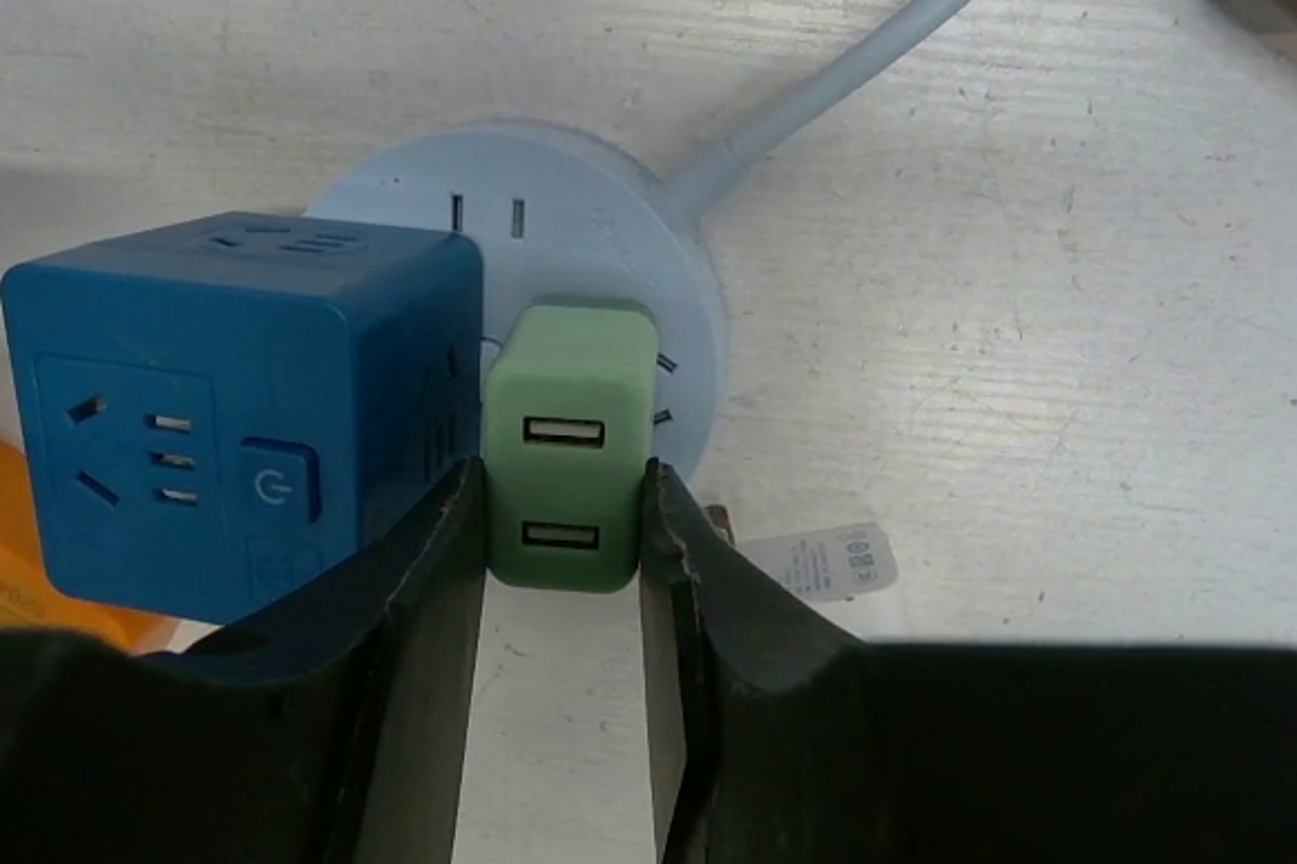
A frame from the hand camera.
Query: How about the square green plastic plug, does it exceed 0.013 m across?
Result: yes
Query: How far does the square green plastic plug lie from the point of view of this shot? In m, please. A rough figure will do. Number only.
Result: 0.13
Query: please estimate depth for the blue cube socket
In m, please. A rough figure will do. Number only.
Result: 0.13
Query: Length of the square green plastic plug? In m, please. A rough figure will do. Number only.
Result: 0.05
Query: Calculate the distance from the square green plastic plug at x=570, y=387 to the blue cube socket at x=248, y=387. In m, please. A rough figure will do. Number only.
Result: 0.05
